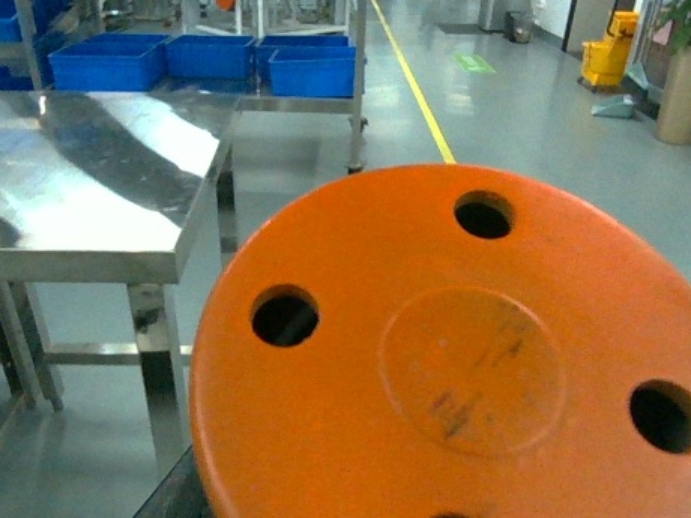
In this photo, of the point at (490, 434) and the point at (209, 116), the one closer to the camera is the point at (490, 434).
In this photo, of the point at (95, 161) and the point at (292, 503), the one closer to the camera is the point at (292, 503).
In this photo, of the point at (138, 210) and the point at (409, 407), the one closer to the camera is the point at (409, 407).
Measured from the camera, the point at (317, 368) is 7.8 cm away.
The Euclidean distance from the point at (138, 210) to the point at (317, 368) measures 63.8 cm.
